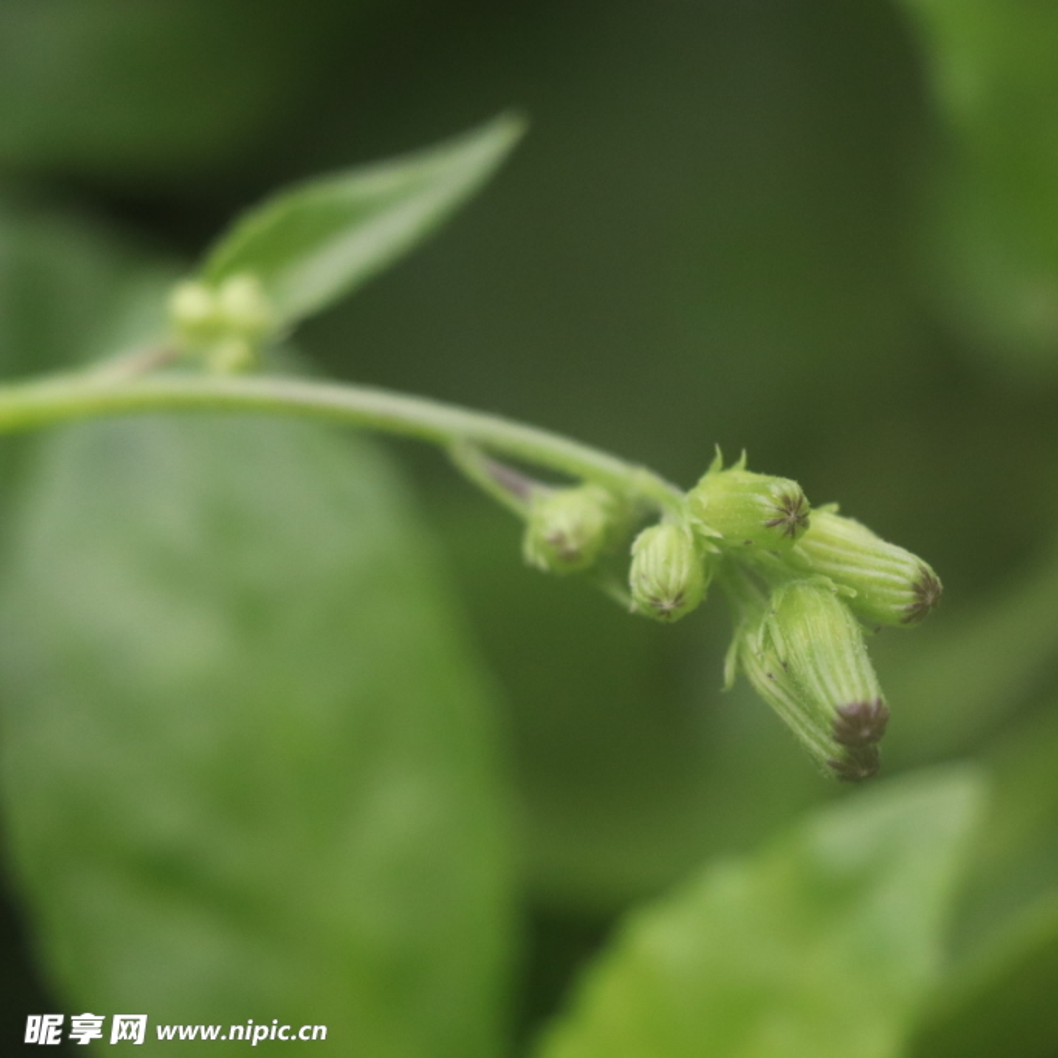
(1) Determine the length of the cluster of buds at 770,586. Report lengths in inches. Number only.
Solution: 0.9
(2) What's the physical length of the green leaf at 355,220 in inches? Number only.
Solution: 0.7
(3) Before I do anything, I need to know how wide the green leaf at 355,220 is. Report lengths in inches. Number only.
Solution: 0.2
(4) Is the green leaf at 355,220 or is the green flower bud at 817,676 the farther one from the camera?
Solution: green leaf
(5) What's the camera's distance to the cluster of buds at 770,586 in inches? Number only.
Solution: 4.4
